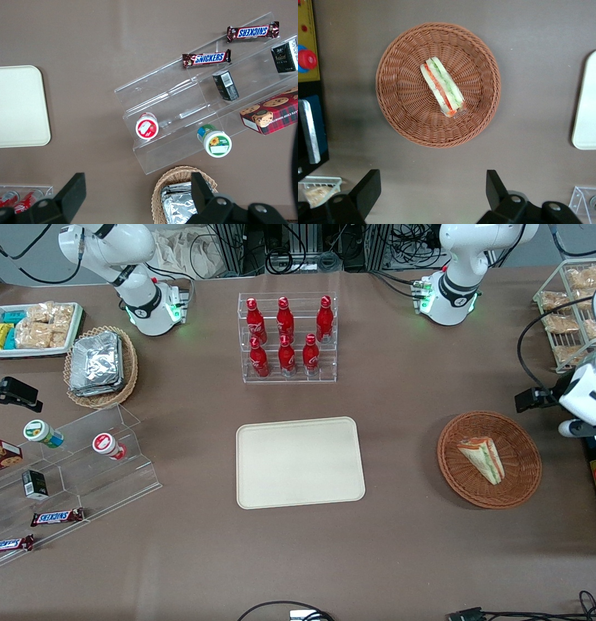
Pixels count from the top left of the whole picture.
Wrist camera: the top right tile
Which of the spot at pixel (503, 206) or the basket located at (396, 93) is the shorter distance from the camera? spot at pixel (503, 206)
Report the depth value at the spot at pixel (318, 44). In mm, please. 453
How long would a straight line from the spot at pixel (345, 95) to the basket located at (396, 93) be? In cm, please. 14.6
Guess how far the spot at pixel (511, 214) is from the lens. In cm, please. 9.2
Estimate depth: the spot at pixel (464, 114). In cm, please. 48.0
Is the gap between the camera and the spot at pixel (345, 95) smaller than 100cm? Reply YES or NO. YES.
